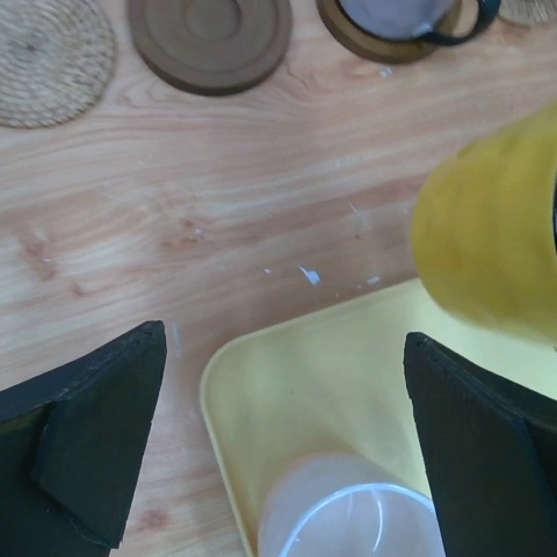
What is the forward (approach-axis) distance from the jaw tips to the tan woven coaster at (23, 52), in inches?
8.2 in
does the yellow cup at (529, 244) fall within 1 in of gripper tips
no
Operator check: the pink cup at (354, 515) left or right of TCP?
right
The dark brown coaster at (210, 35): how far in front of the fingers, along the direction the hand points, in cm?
23.7 cm
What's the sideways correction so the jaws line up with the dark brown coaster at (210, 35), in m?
left: 0.055 m
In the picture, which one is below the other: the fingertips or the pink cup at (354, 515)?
the pink cup at (354, 515)
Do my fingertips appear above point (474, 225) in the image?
no
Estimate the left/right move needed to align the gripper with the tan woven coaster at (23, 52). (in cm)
left: 17.0 cm
